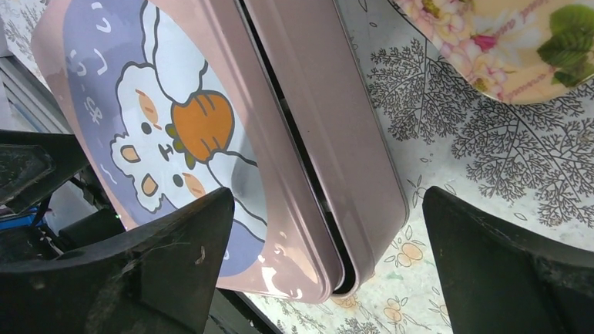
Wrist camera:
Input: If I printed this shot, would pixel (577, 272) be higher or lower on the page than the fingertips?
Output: Lower.
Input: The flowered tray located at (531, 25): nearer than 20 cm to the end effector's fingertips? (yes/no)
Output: Yes.
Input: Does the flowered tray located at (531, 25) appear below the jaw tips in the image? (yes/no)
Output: No.
